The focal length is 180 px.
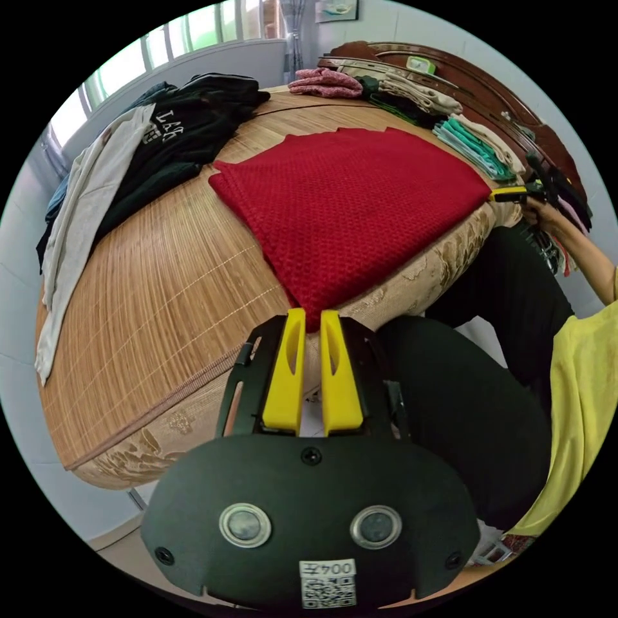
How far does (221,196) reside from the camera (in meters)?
0.264

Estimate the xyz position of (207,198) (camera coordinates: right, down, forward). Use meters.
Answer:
(-0.222, -0.249, 0.301)

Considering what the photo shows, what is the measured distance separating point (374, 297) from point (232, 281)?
0.653 feet

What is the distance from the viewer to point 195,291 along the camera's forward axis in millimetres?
236

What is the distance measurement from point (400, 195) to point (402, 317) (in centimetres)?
21.0

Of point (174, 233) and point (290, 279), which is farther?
point (174, 233)

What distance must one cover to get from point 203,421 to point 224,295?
0.594ft

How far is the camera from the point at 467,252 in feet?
1.046

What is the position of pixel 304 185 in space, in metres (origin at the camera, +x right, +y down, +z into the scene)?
(-0.011, -0.213, 0.252)

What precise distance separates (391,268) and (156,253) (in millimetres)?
414

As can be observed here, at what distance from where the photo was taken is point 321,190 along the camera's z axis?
9.80 inches

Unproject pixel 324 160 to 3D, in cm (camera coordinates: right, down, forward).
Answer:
(2.6, -31.2, 28.7)

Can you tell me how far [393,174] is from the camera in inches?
10.83

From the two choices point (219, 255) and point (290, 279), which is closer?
point (290, 279)

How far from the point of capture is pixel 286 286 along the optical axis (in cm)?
21.3

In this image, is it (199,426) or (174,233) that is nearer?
(199,426)

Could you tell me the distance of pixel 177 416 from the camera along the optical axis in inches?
7.56

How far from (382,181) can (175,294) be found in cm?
40.2

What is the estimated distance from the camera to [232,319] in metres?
0.224

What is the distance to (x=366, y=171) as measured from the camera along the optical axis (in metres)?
0.273

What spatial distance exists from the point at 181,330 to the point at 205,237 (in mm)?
165
